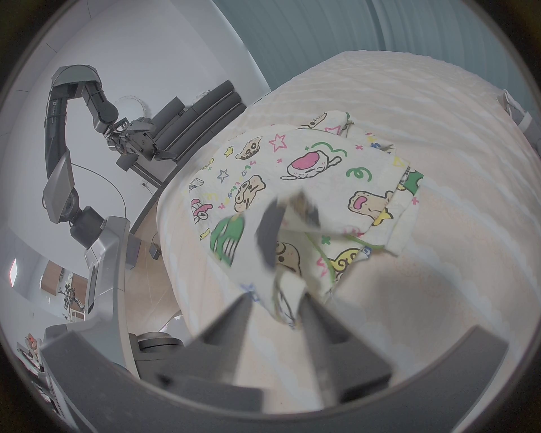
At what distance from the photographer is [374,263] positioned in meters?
0.102

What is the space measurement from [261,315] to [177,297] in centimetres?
15.5

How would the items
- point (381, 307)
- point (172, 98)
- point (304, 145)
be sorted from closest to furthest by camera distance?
point (381, 307)
point (304, 145)
point (172, 98)

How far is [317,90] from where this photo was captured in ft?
1.059

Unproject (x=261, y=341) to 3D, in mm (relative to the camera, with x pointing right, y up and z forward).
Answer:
(-8, -113, 107)

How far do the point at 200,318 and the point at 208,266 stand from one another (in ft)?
0.222

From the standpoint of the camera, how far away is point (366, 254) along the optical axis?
102 mm

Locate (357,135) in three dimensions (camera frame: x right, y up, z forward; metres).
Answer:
(0.101, 0.094, 0.139)

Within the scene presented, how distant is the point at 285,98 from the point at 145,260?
178.6cm

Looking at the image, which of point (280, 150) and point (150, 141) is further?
point (150, 141)

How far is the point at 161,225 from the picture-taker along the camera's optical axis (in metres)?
0.302

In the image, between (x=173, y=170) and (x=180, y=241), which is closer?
(x=180, y=241)

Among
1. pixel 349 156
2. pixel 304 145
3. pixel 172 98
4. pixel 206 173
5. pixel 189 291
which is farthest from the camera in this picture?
pixel 172 98

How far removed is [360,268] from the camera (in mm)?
105

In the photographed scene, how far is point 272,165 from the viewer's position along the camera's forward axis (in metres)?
0.164

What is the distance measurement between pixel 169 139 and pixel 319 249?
191.4 cm

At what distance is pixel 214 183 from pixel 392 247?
23.2cm

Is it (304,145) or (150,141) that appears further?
(150,141)

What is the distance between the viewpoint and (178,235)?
242 millimetres

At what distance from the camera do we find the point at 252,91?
1.628 m

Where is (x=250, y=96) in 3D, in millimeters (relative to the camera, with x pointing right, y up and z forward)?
(-272, 1664, 1658)

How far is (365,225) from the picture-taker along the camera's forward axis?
96mm

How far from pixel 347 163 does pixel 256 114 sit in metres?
0.419
